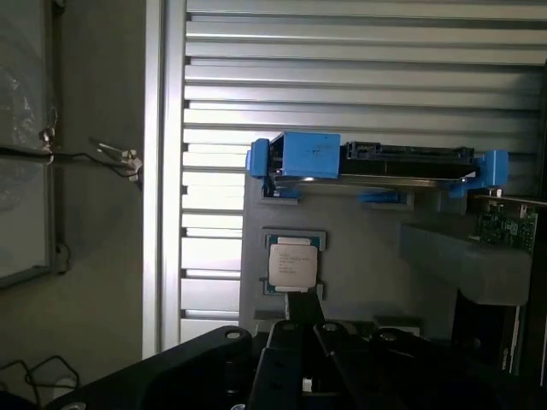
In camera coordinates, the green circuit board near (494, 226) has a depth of 0.261 meters.
